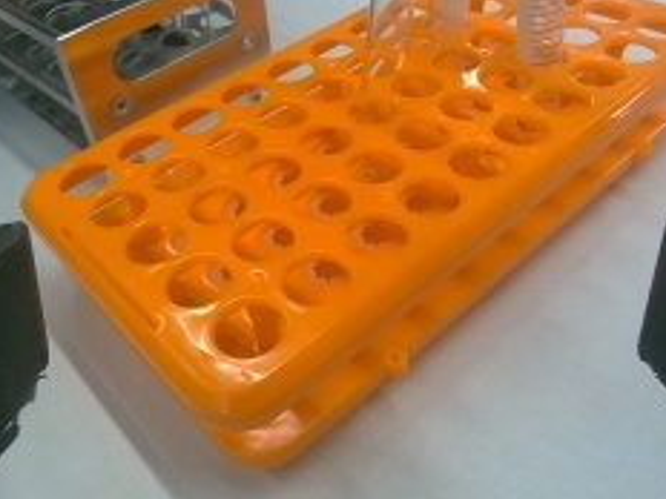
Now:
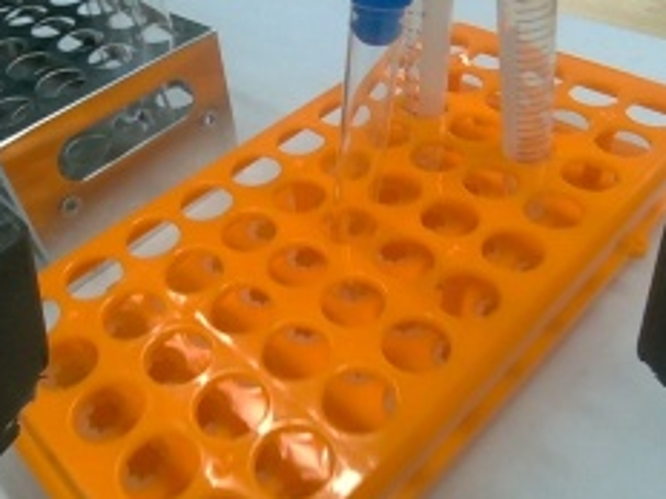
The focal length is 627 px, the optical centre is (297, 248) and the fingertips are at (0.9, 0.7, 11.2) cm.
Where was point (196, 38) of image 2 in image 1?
out of view
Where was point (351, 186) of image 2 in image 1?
[376, 82]
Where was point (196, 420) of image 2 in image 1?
[230, 248]
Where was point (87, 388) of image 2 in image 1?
[136, 226]
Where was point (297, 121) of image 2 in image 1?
[329, 34]
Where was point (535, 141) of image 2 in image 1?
[547, 48]
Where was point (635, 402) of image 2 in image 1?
[632, 284]
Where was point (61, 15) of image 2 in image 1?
out of view
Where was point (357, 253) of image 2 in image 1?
[380, 131]
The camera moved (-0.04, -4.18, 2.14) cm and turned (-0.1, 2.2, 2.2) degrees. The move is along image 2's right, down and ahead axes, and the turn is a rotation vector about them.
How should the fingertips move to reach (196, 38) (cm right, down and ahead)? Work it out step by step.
Match in image 1: out of view, so can't triangulate
Depth ≈ 24.9 cm
Right of the camera = (x - centre x) × depth / focal length = (196 - 297) × 24.9 / 627 = -4.0 cm
Down from the camera = (y - centre y) × depth / focal length = (38 - 248) × 24.9 / 627 = -8.3 cm
Offset = (right, down, depth) - fingertips = (-4.0, -8.3, 24.9) - (0.9, 0.7, 11.2) = (-4.9, -9.0, 13.7) cm
Is that point where the fingertips would close? no
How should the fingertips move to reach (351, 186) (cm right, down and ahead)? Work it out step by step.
Match in image 1: (376, 82)
Lens distortion: small
Corrected for the turn = (376, 82) rotated by (0.1, -2.2, -2.2) degrees = (345, 79)
Shift in y = 79 - 186 = -107 px
Pixels from centre = 79 - 248 = -169 px
Depth = (focal length × move down - pixels from centre × move ahead) / shift = (627 × (-4.18) - (-169) × 2.14) / (-107) = (-2620.86 - (-361.66)) / (-107) = -2259.2 / (-107) = 21.1 cm
Right of the camera = (x - centre x) × depth / focal length = (351 - 297) × 21.1 / 627 = 1.8 cm
Down from the camera = (y - centre y) × depth / focal length = (186 - 248) × 21.1 / 627 = -2.1 cm
Offset = (right, down, depth) - fingertips = (1.8, -2.1, 21.1) - (0.9, 0.7, 11.2) = (0.9, -2.8, 9.9) cm
Is that point where the fingertips would close? no
